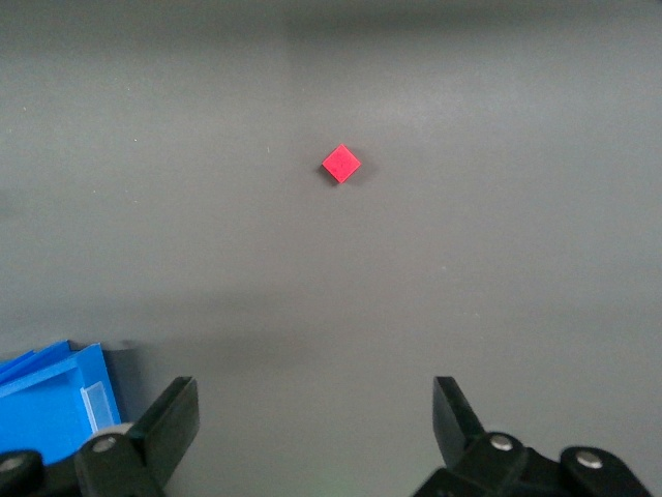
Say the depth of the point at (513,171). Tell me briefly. Looking through the camera, the point at (513,171) is about 21.4 in away.
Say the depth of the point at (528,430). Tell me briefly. Looking through the camera, the point at (528,430) is about 24.3 in away.
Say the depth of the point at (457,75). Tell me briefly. Looking through the camera, the point at (457,75) is about 20.5 in away.
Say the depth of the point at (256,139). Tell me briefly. Looking through the camera, the point at (256,139) is about 21.0 in away.
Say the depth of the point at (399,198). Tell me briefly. Looking through the camera, the point at (399,198) is about 21.6 in away.
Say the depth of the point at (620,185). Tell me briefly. Looking through the camera, the point at (620,185) is about 21.5 in away.
